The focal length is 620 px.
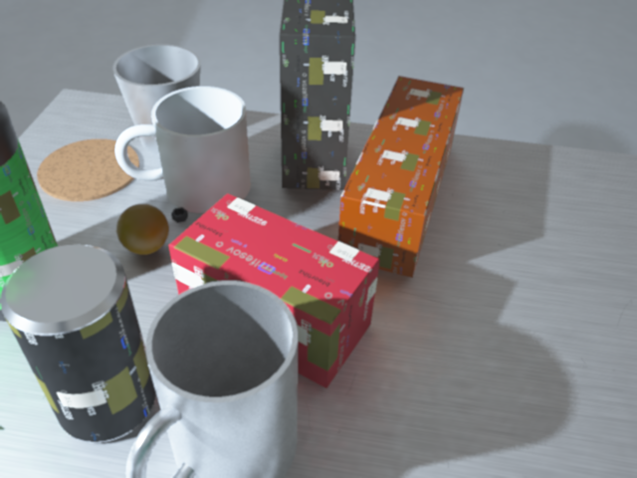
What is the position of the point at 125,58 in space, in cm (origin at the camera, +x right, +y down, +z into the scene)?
(-18.9, -17.7, 60.3)

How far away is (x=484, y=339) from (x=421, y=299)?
58 millimetres

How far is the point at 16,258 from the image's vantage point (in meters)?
0.434

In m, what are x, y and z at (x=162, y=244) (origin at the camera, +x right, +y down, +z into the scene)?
(-0.131, 0.005, 0.516)

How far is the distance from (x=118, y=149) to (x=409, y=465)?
0.354 meters

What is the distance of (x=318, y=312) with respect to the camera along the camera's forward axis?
390 mm

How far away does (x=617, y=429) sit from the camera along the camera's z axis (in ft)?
1.373

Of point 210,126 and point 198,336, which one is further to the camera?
point 210,126

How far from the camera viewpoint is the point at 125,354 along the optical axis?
361 millimetres

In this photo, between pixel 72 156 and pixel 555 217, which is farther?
pixel 72 156

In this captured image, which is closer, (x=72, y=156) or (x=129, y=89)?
(x=129, y=89)

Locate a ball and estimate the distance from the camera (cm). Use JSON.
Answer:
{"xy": [142, 228], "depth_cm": 49.7}

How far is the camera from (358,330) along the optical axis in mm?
450

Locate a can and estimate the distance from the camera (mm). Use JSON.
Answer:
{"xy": [82, 340], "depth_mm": 328}

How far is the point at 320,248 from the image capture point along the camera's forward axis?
43.2 centimetres

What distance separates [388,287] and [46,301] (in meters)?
0.270

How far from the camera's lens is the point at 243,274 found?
0.412 m

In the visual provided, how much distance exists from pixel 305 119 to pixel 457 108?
0.485ft

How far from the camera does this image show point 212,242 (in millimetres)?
433
